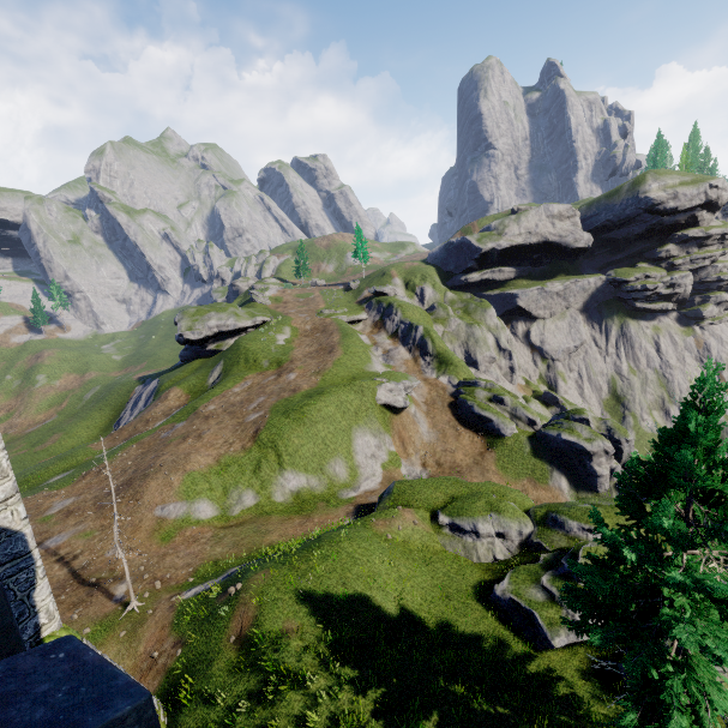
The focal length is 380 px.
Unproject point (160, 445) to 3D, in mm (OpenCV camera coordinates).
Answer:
(-17803, 7113, 33504)

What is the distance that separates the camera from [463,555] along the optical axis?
21.8m

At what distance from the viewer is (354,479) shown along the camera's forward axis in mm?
31748

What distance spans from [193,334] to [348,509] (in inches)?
1481

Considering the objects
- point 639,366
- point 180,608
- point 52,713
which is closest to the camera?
point 52,713

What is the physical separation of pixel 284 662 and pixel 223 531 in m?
12.9

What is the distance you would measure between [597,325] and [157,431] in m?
67.9

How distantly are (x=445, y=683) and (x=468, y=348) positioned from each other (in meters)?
47.3

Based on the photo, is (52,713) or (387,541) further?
(387,541)

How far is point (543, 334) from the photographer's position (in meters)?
64.8

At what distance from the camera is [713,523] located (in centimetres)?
888

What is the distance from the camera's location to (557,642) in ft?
50.3

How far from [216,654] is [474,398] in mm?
30924

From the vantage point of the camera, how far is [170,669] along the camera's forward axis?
53.0 ft

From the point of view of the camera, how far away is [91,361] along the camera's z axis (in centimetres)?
7909

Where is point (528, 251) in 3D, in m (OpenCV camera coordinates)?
(28.51, -19.58, 66.58)

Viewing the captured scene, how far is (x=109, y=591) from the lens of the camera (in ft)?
67.1

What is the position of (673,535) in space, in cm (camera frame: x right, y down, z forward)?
(710, 394, 884)

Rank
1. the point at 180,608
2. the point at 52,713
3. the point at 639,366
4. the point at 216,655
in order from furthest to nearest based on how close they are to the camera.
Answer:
the point at 639,366 → the point at 180,608 → the point at 216,655 → the point at 52,713

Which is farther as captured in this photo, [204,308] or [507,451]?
[204,308]

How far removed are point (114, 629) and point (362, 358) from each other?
1258 inches

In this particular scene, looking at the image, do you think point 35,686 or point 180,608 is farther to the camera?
point 180,608

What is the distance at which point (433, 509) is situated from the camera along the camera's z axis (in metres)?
23.9
